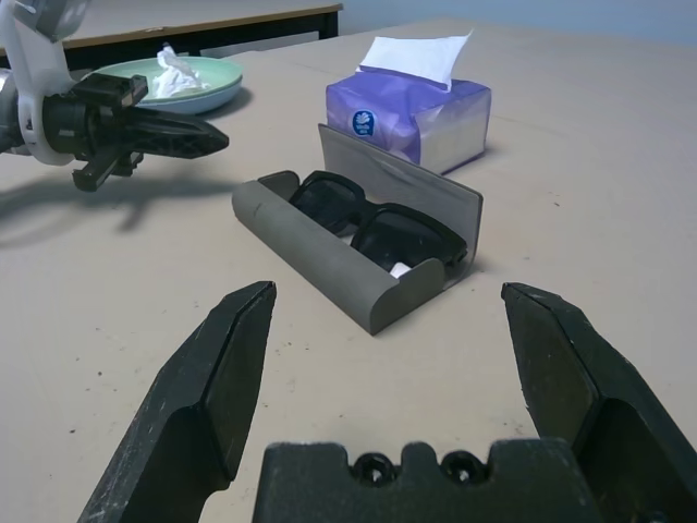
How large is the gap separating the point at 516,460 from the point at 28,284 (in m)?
0.282

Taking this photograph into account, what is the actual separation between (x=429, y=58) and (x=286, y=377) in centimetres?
29.6

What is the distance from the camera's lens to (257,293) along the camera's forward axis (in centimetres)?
11.2

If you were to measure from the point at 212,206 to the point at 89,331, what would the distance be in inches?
5.31

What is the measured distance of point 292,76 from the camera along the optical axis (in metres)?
0.649

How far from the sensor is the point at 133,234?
0.961 ft

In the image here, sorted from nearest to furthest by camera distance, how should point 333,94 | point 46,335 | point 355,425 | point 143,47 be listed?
point 355,425 → point 46,335 → point 333,94 → point 143,47

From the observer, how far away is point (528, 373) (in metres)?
0.105

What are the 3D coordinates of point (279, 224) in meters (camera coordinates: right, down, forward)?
(-0.042, -0.021, 0.273)

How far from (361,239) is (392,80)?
0.185 metres

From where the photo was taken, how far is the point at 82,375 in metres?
0.197

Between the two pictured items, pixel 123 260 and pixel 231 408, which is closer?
pixel 231 408

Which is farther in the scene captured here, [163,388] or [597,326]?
[597,326]

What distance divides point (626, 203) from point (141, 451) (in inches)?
14.57

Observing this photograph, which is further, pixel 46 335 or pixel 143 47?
pixel 143 47

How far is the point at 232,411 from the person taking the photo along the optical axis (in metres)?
0.091

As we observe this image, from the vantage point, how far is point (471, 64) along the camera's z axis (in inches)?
27.87

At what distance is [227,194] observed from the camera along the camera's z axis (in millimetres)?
342

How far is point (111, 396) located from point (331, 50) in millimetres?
768

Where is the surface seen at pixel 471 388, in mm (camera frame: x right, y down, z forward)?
(57, 58, 192)

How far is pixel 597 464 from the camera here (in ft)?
0.265

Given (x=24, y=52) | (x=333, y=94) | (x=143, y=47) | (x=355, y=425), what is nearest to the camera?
(x=355, y=425)

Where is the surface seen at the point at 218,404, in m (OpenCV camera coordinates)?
(-0.025, 0.028, 0.083)
